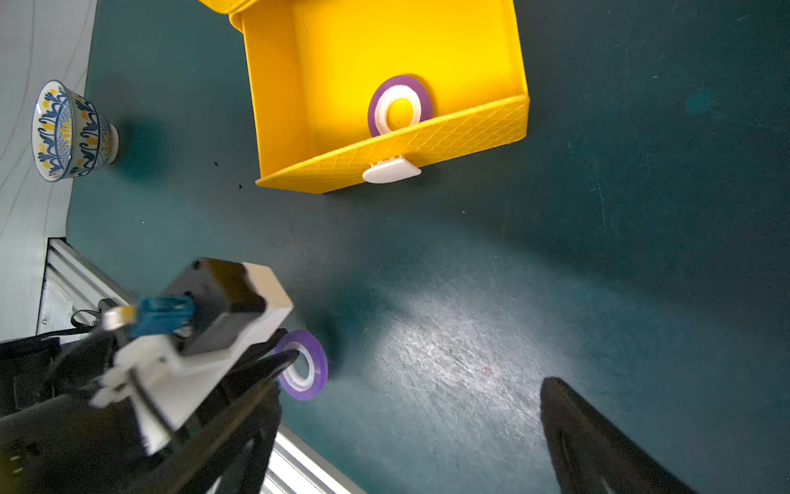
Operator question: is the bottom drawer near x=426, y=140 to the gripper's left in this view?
No.
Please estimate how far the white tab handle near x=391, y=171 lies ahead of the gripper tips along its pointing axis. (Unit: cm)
13.3
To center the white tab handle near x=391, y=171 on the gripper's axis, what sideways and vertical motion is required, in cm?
1.1 to the left / 4.3 up
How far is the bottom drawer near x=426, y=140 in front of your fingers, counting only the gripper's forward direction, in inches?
4.6
